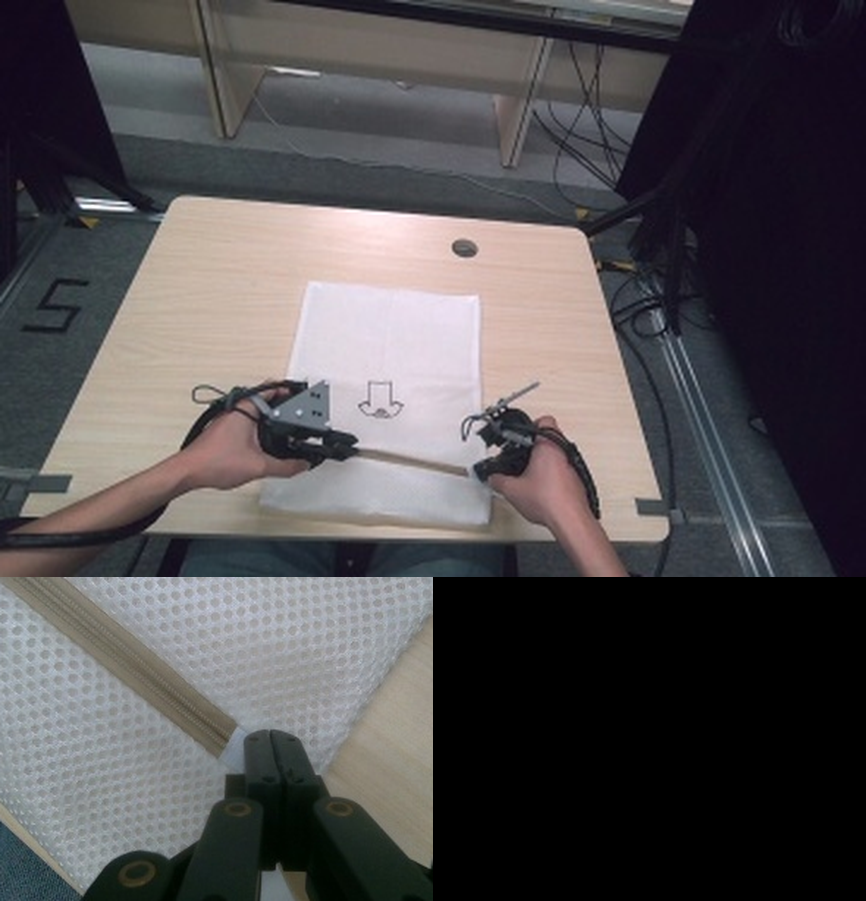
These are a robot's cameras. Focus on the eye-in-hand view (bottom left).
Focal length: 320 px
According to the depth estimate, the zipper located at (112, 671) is 0.117 metres from the camera.
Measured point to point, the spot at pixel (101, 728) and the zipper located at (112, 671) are 0.021 metres apart.
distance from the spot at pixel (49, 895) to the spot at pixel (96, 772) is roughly 0.088 metres
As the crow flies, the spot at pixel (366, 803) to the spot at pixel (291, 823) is 0.051 metres.
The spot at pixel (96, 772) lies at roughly 0.117 metres from the camera.
